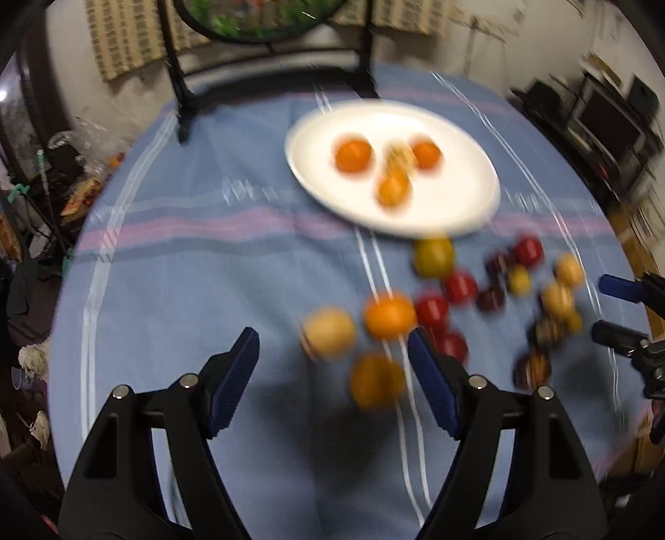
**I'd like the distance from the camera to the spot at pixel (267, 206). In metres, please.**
0.248

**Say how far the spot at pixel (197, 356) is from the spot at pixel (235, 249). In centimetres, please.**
10.3

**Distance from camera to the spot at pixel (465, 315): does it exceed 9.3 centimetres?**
yep

